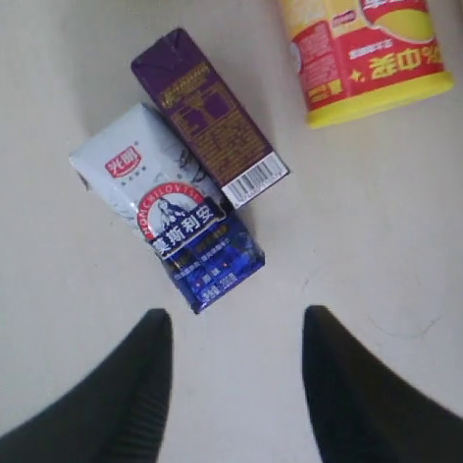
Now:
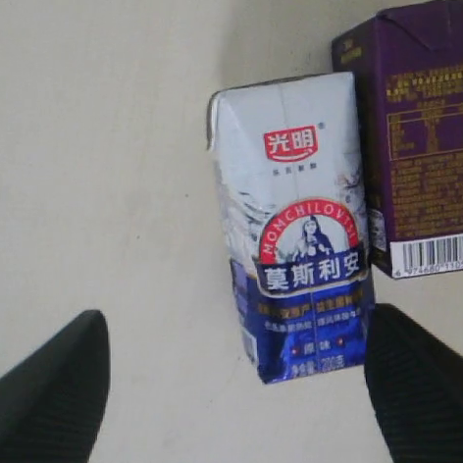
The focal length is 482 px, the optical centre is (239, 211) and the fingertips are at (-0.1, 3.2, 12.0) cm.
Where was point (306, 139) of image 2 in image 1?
[131, 155]
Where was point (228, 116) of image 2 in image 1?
[80, 165]
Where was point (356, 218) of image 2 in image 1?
[194, 184]
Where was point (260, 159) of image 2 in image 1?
[110, 180]
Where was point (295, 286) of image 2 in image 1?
[174, 245]
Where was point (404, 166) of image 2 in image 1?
[200, 139]
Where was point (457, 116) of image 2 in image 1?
[212, 95]
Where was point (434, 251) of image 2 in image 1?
[249, 180]
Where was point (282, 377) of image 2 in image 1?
[203, 304]
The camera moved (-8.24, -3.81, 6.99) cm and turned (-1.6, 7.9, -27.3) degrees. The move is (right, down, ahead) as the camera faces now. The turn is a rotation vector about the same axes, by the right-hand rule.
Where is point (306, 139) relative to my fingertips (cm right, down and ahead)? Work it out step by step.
In image 1: (131, 155)
Lens distortion: small
With the camera's turn undone = (131, 155) rotated by (1.6, -7.9, 27.3) degrees = (104, 78)
Shift in x = 104 - 306 = -202 px
Pixels from centre = 104 - 239 = -135 px
Depth = (focal length × move right - pixels from centre × move ahead) / shift = (482 × (-8.24) - (-135) × 6.99) / (-202) = (-3971.68 - (-943.65)) / (-202) = -3028.03 / (-202) = 15.0 cm
Right of the camera = (x - centre x) × depth / focal length = (306 - 239) × 15.0 / 482 = 2.1 cm
Down from the camera = (y - centre y) × depth / focal length = (139 - 211) × 15.0 / 482 = -2.2 cm
From the fingertips = (right, down, depth) - fingertips = (2.1, -2.2, 15.0) - (-0.1, 3.2, 12.0) = (2.2, -5.4, 3.0) cm
Would the fingertips close on that exact spot? no
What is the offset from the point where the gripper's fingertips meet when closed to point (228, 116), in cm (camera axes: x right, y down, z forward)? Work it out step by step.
In image 1: (80, 165)
Lens distortion: small
With the camera's turn undone = (80, 165) rotated by (1.6, -7.9, 27.3) degrees = (49, 61)
Shift in x = 49 - 228 = -179 px
Pixels from centre = 49 - 239 = -190 px
Depth = (focal length × move right - pixels from centre × move ahead) / shift = (482 × (-8.24) - (-190) × 6.99) / (-179) = (-3971.68 - (-1328.1)) / (-179) = -2643.58 / (-179) = 14.8 cm
Right of the camera = (x - centre x) × depth / focal length = (228 - 239) × 14.8 / 482 = -0.3 cm
Down from the camera = (y - centre y) × depth / focal length = (116 - 211) × 14.8 / 482 = -2.9 cm
From the fingertips = (right, down, depth) - fingertips = (-0.3, -2.9, 14.8) - (-0.1, 3.2, 12.0) = (-0.2, -6.1, 2.8) cm
Would the fingertips close on that exact spot? no
